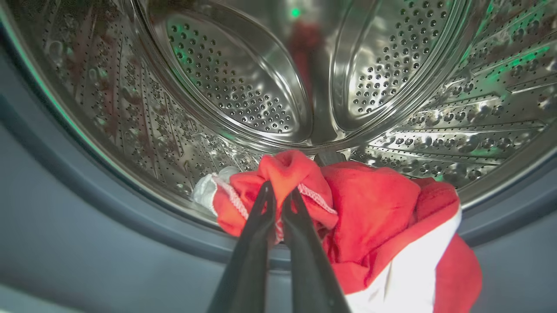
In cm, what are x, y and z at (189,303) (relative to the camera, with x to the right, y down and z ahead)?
(-5.8, 8.9, 13.5)

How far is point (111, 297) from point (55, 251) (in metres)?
0.04

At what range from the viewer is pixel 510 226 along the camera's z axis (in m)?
0.11

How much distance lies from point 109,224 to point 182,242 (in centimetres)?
4.9

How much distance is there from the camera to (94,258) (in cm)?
12.1

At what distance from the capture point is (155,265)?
0.14m

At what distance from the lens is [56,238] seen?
0.11 metres

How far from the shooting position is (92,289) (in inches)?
4.47

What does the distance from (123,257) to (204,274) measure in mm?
53

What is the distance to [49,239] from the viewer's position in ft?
0.36

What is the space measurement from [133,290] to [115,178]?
3.26 inches

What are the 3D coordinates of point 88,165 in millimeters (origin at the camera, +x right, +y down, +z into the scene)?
(-138, -1, 148)

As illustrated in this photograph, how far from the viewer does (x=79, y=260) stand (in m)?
0.12

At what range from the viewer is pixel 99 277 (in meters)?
0.12

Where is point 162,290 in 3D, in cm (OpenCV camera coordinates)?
(-7.6, 8.0, 13.4)

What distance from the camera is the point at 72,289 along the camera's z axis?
0.11m

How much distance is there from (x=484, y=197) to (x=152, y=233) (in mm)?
218
